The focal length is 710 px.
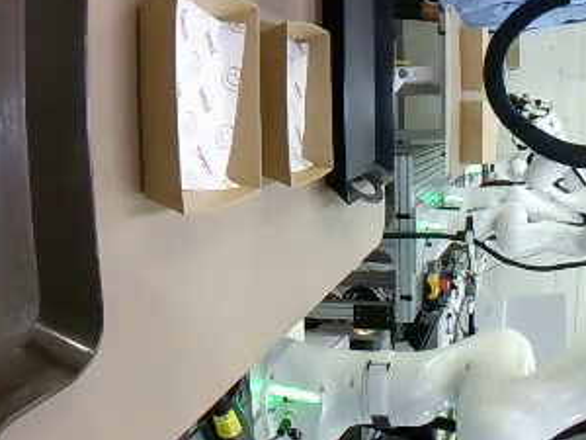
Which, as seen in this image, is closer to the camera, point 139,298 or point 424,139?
point 139,298

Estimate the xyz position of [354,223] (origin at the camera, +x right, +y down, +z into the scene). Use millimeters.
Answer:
(85, 5, 977)

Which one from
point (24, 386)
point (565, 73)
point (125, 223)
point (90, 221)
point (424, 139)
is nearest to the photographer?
point (24, 386)

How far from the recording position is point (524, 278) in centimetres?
315.0

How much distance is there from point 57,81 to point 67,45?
18 mm

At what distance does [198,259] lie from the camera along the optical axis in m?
0.52

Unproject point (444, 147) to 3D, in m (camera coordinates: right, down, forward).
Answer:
(0.547, -0.266, 2.529)

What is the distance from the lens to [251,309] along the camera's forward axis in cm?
62.5

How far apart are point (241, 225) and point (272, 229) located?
80 millimetres

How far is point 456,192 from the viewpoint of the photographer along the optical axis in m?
3.06

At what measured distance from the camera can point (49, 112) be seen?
331mm

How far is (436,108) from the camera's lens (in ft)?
9.19

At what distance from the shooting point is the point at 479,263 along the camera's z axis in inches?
125.99

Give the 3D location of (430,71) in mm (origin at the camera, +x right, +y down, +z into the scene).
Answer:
(517, -570, 2626)

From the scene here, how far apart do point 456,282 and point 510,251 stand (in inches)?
10.70

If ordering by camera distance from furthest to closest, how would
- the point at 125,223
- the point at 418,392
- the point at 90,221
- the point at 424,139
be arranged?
1. the point at 424,139
2. the point at 418,392
3. the point at 125,223
4. the point at 90,221

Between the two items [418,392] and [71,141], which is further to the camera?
[418,392]

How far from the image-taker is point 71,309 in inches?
13.62

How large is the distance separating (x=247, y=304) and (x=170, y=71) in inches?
9.82

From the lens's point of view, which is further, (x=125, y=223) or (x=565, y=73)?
(x=565, y=73)

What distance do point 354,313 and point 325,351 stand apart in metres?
1.62

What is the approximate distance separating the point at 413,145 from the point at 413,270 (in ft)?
1.61

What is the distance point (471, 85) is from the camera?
256.4cm
